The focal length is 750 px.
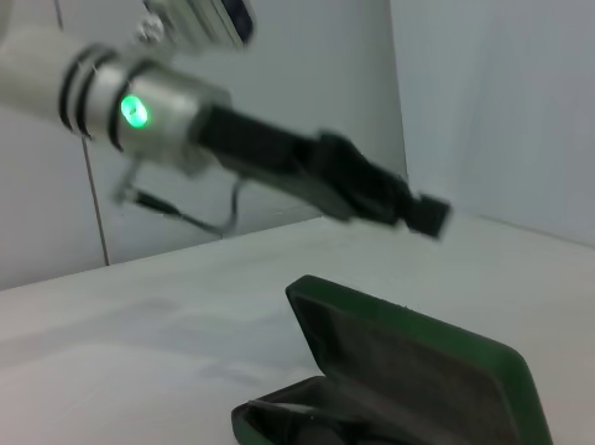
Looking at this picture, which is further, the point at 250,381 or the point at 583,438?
the point at 250,381

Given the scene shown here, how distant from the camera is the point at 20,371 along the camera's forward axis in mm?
553

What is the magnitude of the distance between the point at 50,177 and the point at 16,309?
144mm

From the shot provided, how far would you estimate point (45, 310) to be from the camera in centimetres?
68.0

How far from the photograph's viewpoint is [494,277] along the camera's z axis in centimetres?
62.0

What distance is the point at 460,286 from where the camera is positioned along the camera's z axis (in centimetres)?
61.1

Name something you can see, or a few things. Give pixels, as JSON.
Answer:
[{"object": "case", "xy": [429, 373]}]

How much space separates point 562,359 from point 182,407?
0.772 feet

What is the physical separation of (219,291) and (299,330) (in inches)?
5.38

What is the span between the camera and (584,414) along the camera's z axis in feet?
1.331

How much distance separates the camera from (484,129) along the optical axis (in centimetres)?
74.0

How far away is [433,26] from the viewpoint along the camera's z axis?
2.534 ft

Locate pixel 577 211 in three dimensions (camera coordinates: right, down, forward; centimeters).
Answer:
(24.0, -0.9, 65.0)

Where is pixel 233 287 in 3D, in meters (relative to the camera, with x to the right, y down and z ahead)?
(-0.059, 0.059, 0.685)

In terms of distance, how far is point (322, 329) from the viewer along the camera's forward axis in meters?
0.442

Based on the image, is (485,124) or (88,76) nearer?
(88,76)

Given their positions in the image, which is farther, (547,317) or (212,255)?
(212,255)

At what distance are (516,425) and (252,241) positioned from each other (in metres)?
0.530
